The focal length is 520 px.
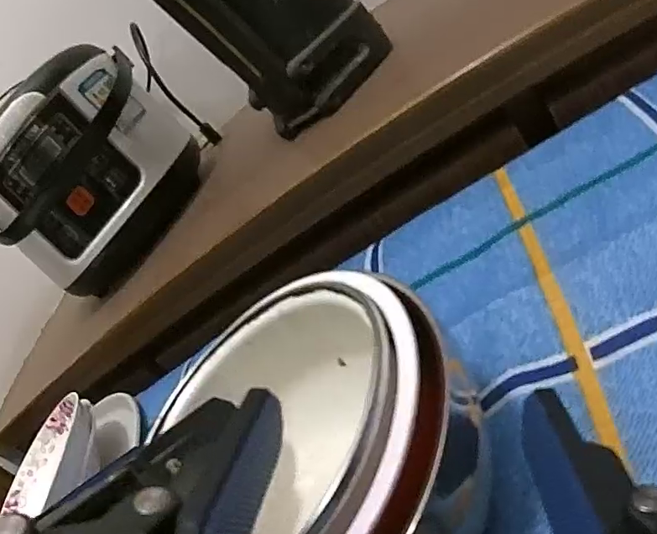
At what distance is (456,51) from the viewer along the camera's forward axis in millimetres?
279

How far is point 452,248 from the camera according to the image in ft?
0.76

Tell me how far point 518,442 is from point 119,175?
0.39 meters

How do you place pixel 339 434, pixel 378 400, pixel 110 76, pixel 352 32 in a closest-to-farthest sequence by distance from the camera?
pixel 378 400 < pixel 339 434 < pixel 352 32 < pixel 110 76

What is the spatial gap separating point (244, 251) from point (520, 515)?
0.797 feet

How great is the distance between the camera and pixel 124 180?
1.399 feet

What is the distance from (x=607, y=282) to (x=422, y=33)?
0.27m

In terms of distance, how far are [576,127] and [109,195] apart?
371 millimetres

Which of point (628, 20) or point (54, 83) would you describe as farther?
point (54, 83)

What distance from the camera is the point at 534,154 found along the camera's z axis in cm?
23.9

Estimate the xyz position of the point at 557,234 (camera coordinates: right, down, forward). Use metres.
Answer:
(0.091, -0.013, 0.190)

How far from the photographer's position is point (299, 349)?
0.573 feet

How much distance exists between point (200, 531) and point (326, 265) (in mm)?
260

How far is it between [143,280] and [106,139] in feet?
0.42

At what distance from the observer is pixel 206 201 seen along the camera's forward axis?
434 millimetres

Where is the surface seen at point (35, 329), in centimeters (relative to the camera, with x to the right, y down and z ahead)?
(-46.3, 9.5, 71.0)

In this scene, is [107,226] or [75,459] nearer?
[75,459]

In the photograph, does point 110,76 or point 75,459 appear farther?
point 110,76

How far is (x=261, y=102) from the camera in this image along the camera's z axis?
363mm

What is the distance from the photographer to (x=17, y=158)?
0.39 m

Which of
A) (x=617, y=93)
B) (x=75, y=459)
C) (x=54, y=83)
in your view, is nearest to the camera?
(x=617, y=93)

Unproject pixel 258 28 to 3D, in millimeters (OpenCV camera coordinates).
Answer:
(-51, -161, 323)

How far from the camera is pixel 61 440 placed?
37.9cm
